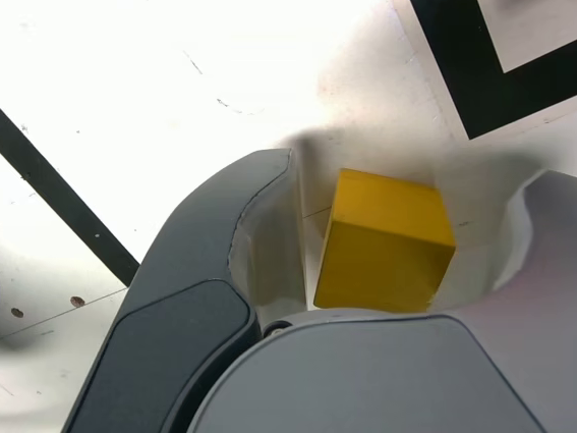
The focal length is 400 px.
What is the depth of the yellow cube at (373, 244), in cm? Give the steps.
Real size: about 4.0 cm
Opposite edges: (324, 236), (451, 258)
Apparent size = sqrt((451 - 324)^2 + (258 - 236)^2) = 129 px
Depth = focal length * real size / apparent size = 400 * 4.0 / 129 = 12.4 cm
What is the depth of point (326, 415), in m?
0.050
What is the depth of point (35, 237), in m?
0.213
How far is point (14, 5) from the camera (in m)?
0.152
